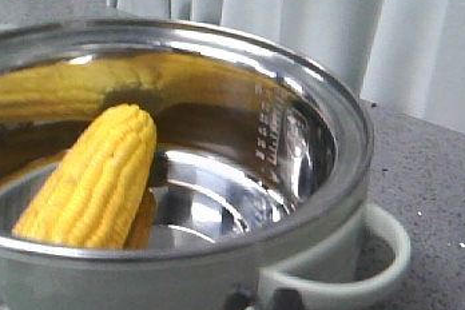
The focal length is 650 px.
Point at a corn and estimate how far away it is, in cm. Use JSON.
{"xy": [84, 206], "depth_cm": 32.3}
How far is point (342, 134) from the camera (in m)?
0.339
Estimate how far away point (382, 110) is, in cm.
64.0
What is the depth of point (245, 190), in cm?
42.6
